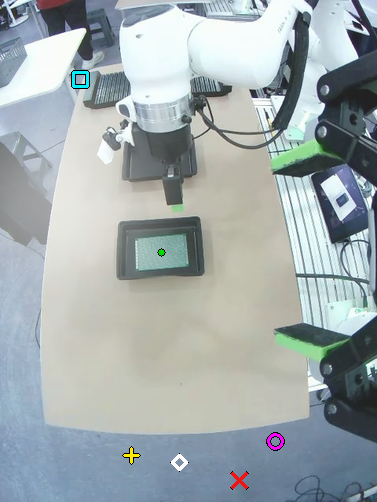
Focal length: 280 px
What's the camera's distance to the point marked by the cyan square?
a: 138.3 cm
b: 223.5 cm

b: 223.5 cm

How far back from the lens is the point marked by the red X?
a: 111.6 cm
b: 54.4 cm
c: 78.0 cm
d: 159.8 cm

a: 111.6 cm

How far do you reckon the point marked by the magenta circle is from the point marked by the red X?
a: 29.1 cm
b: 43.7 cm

a: 29.1 cm

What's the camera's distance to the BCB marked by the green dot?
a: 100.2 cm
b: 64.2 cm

b: 64.2 cm

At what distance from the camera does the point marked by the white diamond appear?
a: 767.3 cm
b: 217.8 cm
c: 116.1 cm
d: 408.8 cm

c: 116.1 cm

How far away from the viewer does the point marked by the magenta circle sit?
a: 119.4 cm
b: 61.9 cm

a: 119.4 cm

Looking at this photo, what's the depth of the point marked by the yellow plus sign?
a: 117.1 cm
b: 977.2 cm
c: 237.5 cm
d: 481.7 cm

a: 117.1 cm

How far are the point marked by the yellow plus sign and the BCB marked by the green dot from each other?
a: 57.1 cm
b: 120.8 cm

b: 120.8 cm

